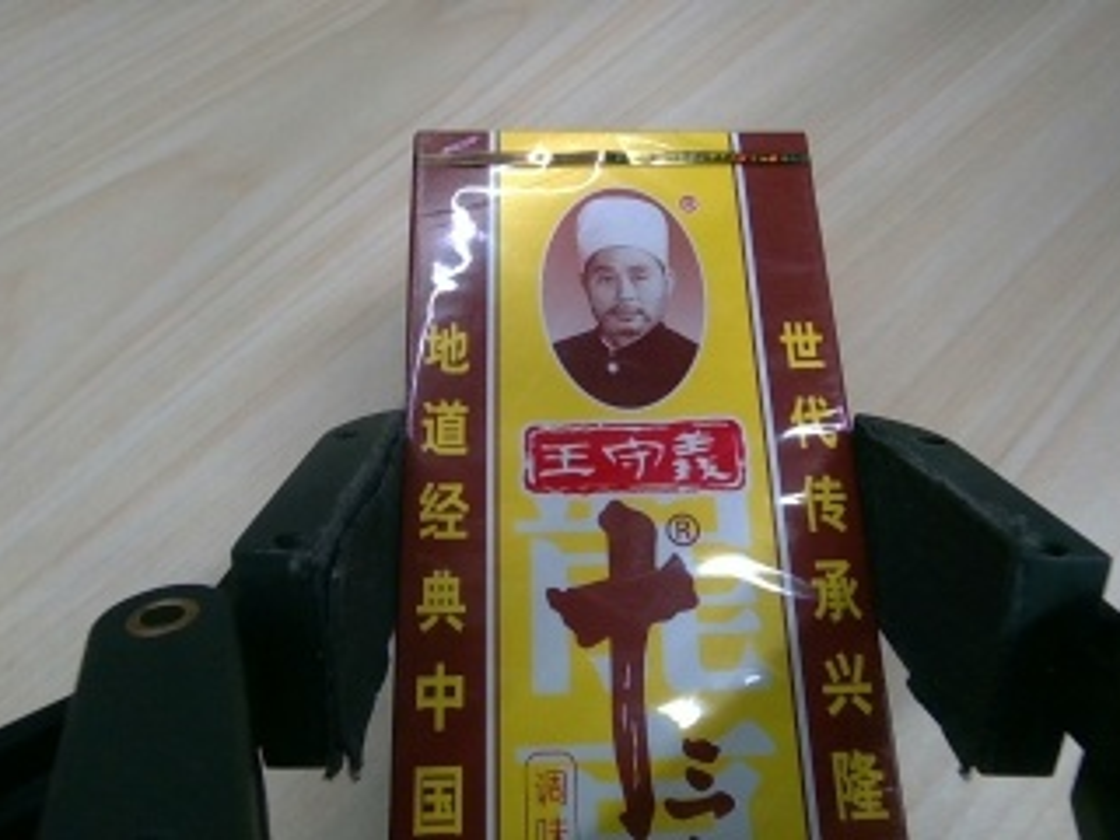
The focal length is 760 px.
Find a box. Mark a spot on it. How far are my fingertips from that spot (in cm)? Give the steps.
Where the fingertips would meet: at (628, 470), depth ≈ 11.4 cm
Box: at (638, 673), depth ≈ 7.8 cm
Ahead = object depth - fingertip depth = 7.8 - 11.4 = -3.6 cm
Right of the fingertips ≈ -0.2 cm
Down from the fingertips ≈ 1.9 cm
Straight-line distance = sqrt(ahead^2 + right^2 + down^2) = sqrt((-3.6)^2 + (-0.2)^2 + 1.9^2) = 4.1 cm
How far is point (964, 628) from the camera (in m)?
0.072
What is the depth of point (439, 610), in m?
0.079
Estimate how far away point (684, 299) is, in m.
0.091
